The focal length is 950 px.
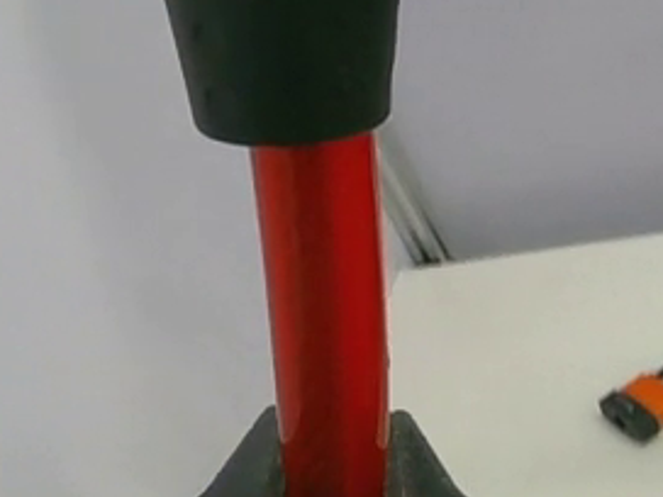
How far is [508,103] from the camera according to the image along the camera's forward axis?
0.87 meters

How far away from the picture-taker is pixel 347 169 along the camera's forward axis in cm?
9.4

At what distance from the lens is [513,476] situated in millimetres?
687

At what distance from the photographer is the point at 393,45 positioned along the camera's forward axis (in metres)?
0.09

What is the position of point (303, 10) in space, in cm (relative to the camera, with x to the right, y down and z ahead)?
(-0.2, -2.1, 8.5)

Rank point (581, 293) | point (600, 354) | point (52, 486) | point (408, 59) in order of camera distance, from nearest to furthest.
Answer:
1. point (52, 486)
2. point (600, 354)
3. point (581, 293)
4. point (408, 59)

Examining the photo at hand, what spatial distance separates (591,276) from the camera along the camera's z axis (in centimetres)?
82.6

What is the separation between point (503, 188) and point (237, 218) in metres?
0.29

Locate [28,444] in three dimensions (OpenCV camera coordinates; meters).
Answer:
(-0.191, 0.124, 0.595)

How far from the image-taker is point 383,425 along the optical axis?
0.360 ft

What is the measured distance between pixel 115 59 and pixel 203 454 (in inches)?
11.81

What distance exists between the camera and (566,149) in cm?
87.5

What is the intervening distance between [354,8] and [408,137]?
86.1 centimetres

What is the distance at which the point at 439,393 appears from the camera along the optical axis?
800 mm

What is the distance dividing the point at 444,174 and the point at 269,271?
2.833 feet

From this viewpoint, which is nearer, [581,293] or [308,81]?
[308,81]

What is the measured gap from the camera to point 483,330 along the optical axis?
0.84 m

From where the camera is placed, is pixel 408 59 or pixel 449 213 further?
pixel 449 213

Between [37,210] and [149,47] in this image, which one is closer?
[37,210]

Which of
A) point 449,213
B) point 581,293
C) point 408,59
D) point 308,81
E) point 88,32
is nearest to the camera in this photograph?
point 308,81

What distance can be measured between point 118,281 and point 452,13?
37.5 centimetres

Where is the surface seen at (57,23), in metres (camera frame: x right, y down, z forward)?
(-0.187, -0.154, 0.664)

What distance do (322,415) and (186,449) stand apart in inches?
24.55
